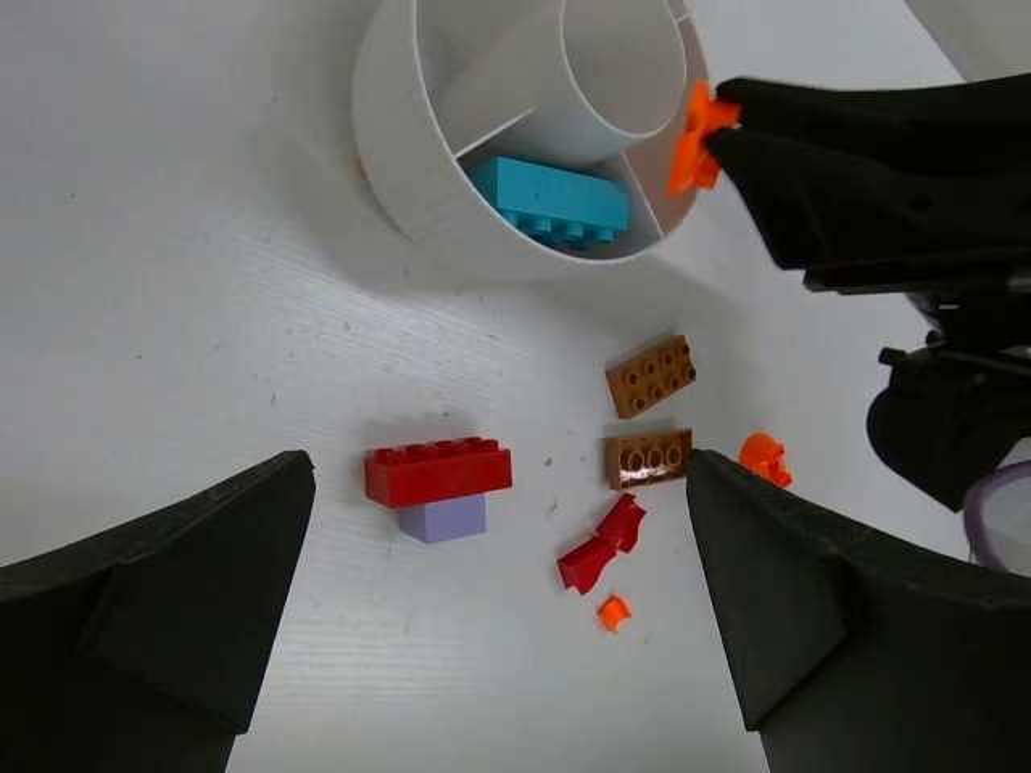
Query: How long is the red lego located at 409,475, as best you can tell?
Result: 6.9 centimeters
Query: Please determine how far apart the round white divided dish located at 421,184 and the red lego located at 409,475 are.
Result: 12.4 centimeters
Query: Checking: how far is the teal lego located at 577,210 from my camera right now?
Result: 25.2 centimeters
Query: Give your best guess for how wide the red lego located at 409,475 is.
Result: 2.6 centimeters
